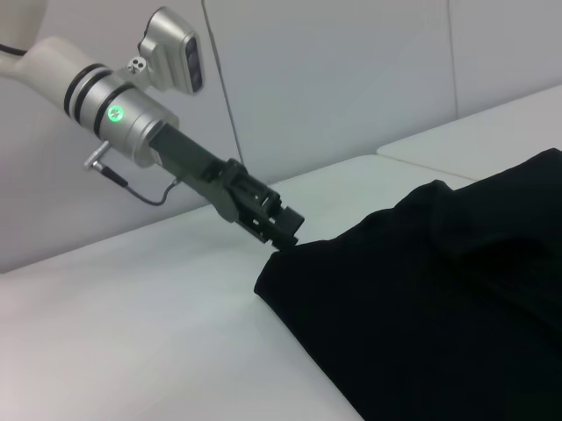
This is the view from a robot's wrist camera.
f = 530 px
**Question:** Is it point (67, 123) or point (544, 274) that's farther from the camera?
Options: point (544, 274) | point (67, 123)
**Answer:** point (67, 123)

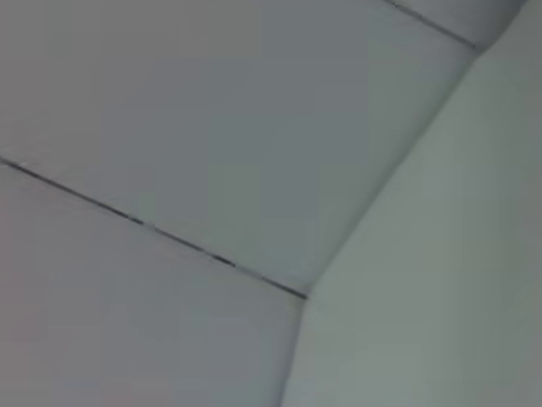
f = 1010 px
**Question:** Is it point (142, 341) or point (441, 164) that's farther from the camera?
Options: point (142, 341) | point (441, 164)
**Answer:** point (142, 341)

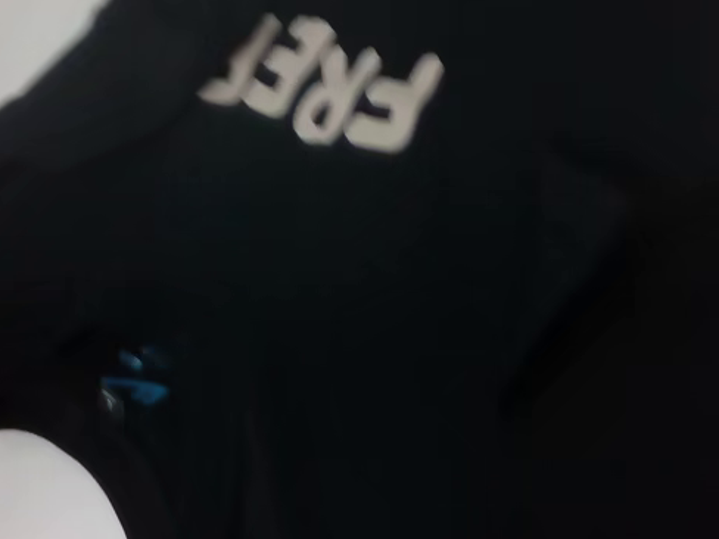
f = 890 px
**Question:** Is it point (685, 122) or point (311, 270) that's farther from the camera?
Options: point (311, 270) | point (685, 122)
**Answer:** point (311, 270)

